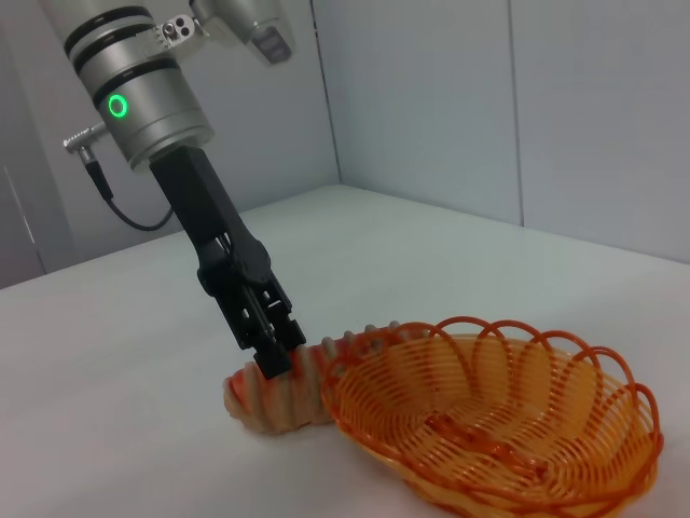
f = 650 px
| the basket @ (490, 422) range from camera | 15.0 inches. |
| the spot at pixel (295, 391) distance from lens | 16.5 inches. |
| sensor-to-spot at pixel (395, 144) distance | 34.6 inches. |
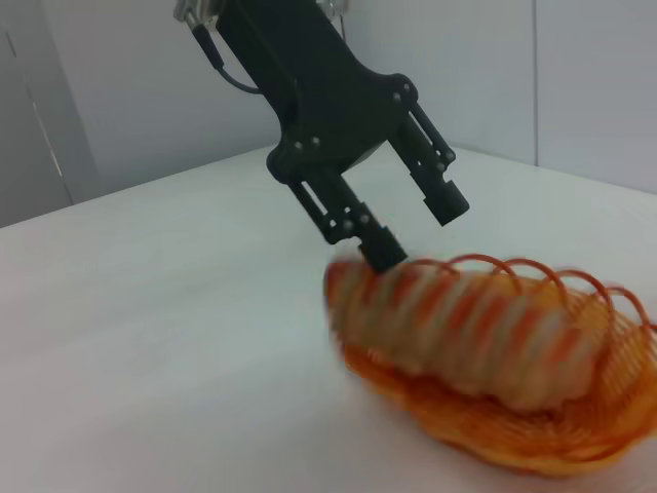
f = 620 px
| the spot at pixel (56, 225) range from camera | 31.1 inches. |
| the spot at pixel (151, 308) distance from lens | 21.0 inches. |
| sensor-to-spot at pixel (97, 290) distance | 23.2 inches. |
